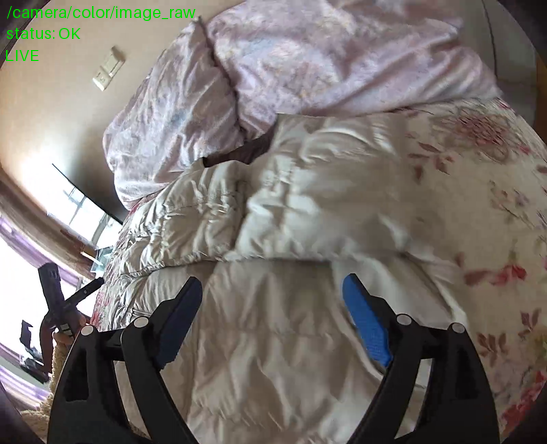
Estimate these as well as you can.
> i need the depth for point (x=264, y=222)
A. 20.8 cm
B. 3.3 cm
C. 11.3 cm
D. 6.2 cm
A
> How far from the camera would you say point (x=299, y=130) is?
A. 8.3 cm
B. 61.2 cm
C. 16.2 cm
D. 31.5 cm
D
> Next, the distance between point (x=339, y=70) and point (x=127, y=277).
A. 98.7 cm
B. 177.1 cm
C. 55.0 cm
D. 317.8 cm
C
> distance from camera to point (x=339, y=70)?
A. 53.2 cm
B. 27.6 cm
B
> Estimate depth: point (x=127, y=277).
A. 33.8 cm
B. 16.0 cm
A
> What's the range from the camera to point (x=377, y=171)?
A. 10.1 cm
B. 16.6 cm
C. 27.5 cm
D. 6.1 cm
B
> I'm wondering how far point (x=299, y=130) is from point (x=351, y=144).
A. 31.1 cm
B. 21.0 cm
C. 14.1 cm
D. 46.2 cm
C
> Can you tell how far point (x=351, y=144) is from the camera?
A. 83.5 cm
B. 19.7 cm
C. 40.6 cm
B
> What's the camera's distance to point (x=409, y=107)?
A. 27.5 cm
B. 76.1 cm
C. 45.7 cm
A
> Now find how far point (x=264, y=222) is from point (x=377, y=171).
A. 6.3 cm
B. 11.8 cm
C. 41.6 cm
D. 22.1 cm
B
